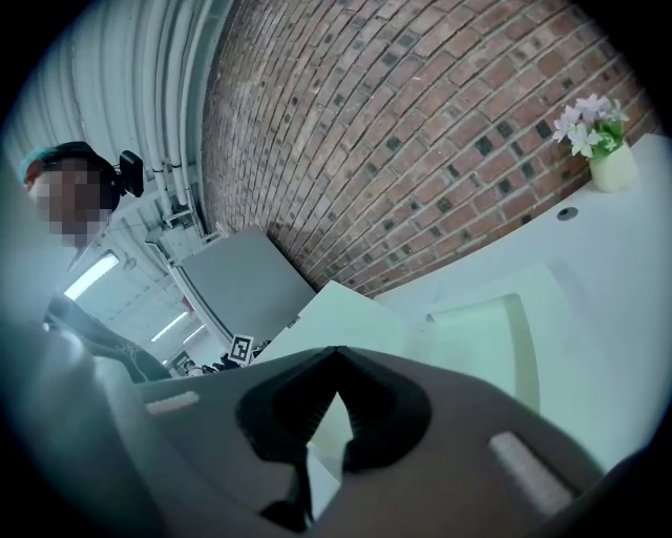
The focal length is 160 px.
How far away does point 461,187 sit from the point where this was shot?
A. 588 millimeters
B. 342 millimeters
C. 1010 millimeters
B
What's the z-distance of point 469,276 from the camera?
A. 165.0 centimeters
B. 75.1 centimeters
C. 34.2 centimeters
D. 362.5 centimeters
C
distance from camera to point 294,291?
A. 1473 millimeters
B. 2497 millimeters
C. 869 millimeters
C
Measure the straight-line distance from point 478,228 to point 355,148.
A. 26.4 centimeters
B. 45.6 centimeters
B
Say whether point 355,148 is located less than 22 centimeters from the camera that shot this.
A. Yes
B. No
B
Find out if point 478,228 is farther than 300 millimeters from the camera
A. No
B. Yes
B
